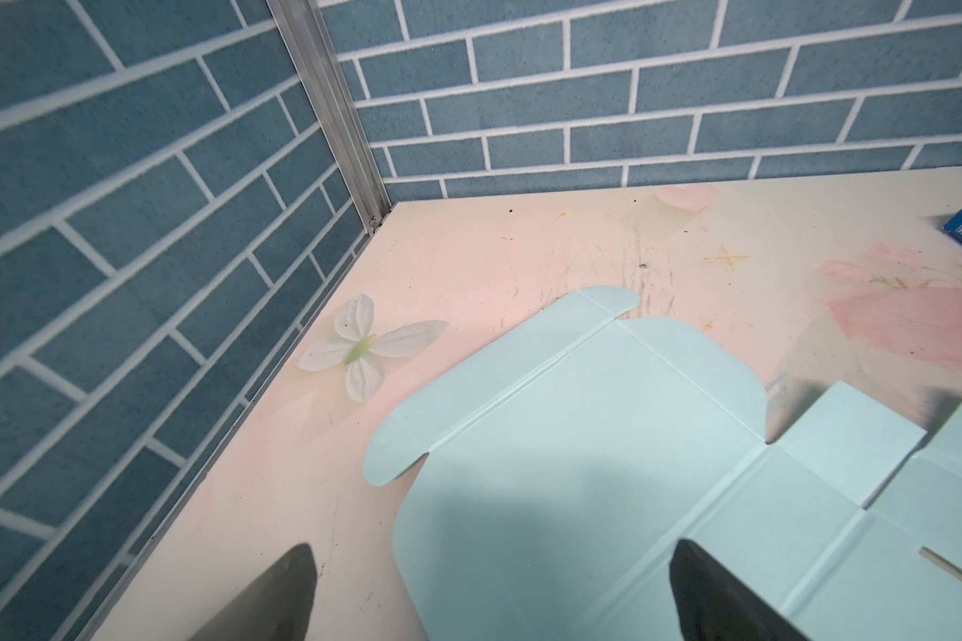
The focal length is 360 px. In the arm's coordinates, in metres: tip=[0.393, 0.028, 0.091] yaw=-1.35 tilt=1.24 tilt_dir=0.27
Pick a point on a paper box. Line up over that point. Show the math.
Paper box: at (591, 435)
Spot straight below the gripper: (515, 624)
Gap right in the picture ≈ 0.048 m
Gap up in the picture ≈ 0.081 m
Picture right, in the arm's axes = (cos(yaw), sin(yaw)) = (cos(-1.35), sin(-1.35)) = (0.219, -0.976)
Picture up, in the arm's axes = (-sin(yaw), cos(yaw)) = (0.976, 0.219)
Move = gap right × picture right + gap up × picture up = 0.048 × (0.219, -0.976) + 0.081 × (0.976, 0.219) = (0.090, -0.029) m
New position = tip + move = (0.393, 0.028) + (0.090, -0.029) = (0.483, -0.001) m
Length of the move = √(0.090² + (-0.029)²) = 0.095 m
Already lined up (within 0.02 m)? 0.095 ≥ 0.02, so no
